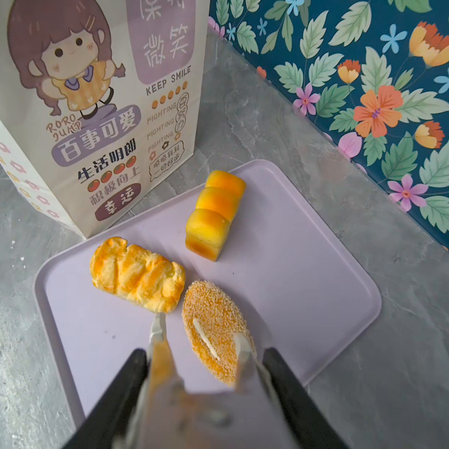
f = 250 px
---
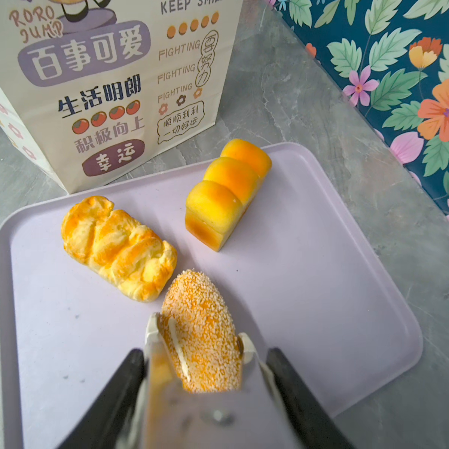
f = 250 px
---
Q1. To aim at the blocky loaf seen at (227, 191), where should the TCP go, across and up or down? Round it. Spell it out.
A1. right: one inch / up: zero inches

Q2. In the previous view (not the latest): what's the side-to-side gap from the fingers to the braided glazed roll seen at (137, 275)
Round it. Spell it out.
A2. left: three inches

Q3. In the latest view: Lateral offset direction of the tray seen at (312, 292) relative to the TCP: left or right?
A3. right

